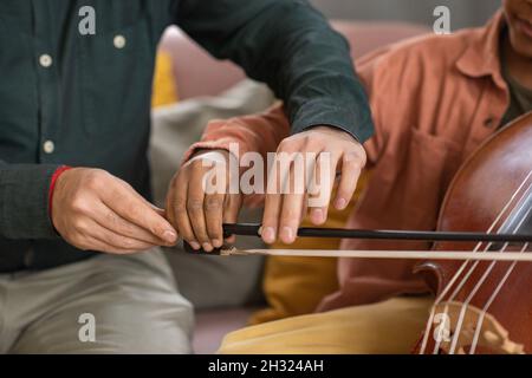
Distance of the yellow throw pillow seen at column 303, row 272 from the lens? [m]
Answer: 2.04
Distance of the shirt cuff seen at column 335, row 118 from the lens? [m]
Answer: 1.52
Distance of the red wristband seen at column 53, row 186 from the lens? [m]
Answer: 1.48
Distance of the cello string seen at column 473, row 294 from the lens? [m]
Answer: 1.49
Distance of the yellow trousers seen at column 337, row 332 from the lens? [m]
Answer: 1.68
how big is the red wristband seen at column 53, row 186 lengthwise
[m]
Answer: 0.06
